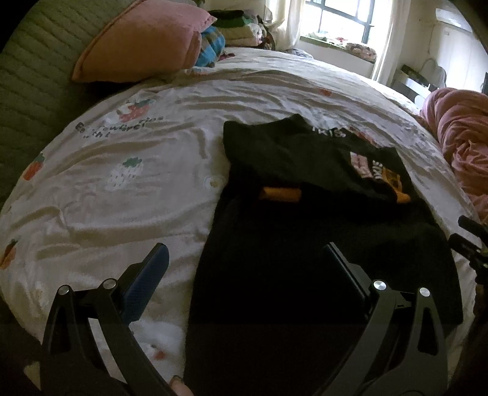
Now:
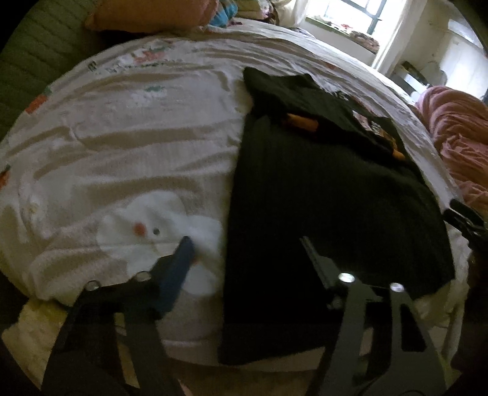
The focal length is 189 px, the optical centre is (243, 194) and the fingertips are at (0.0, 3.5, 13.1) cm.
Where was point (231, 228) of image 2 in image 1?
[189, 331]
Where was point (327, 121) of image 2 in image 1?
[312, 186]
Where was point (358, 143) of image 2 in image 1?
[351, 204]
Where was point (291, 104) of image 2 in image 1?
[269, 174]
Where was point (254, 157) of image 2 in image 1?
[220, 258]
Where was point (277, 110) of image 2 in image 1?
[252, 184]
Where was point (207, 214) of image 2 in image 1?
[170, 320]
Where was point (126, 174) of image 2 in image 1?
[104, 275]
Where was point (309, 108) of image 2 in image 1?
[291, 172]
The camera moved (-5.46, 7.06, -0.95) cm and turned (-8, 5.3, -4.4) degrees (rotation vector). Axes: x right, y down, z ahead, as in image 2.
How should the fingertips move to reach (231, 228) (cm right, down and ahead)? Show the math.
Match in image 1: (189, 331)
Lens distortion: too large to triangulate
Depth ~ 13.6 cm
Right of the camera = (x - centre x) * depth / focal length = (231 - 243) * 13.6 / 189 = -0.9 cm
Down from the camera = (y - centre y) * depth / focal length = (228 - 194) * 13.6 / 189 = 2.4 cm
Offset = (right, down, depth) - fingertips = (-0.9, 2.4, 13.6) - (0.0, 3.5, 13.1) = (-0.9, -1.1, 0.5) cm
Between the fingers? maybe
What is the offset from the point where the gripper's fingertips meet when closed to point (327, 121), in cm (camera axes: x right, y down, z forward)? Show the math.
Match in image 1: (312, 186)
Lens distortion: too large to triangulate
Depth ~ 24.1 cm
Right of the camera ~ 12.2 cm
Down from the camera ~ -10.7 cm
Offset = (right, down, depth) - fingertips = (12.2, -10.7, 24.1) - (0.0, 3.5, 13.1) = (12.2, -14.2, 11.0) cm
Between the fingers? no
